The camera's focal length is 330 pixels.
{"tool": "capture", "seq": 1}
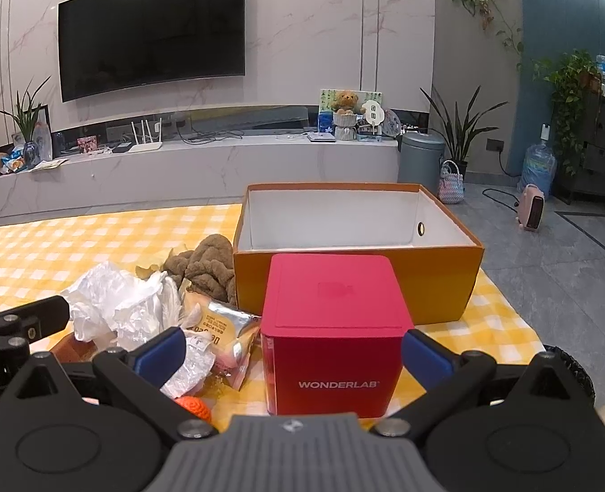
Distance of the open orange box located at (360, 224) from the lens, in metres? 0.55 m
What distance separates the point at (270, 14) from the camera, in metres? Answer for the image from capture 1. 1.57 m
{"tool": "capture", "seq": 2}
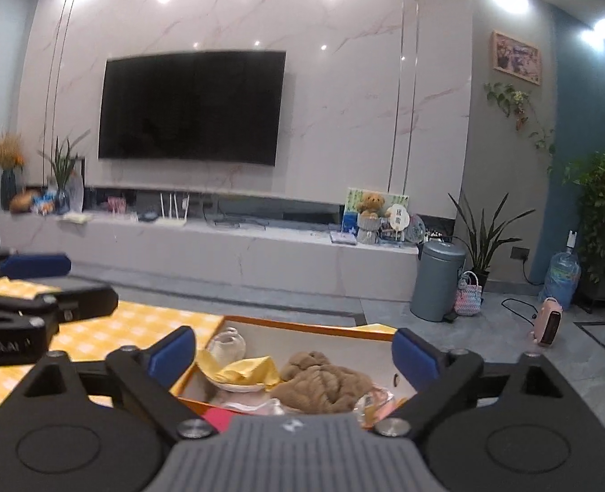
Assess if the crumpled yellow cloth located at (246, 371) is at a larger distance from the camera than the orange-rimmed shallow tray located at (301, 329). No
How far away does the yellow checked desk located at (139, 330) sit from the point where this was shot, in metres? 0.61 m
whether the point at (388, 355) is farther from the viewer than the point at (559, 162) No
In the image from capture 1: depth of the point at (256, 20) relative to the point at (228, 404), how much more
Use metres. 1.28 m
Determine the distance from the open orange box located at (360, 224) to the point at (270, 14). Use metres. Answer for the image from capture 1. 1.66 m
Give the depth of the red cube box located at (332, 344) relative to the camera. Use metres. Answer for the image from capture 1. 0.23 m
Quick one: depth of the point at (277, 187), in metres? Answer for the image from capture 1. 0.51 m
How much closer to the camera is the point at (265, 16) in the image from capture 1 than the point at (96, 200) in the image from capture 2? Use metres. 0.46 m
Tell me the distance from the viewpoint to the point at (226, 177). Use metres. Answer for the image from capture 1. 1.79 m
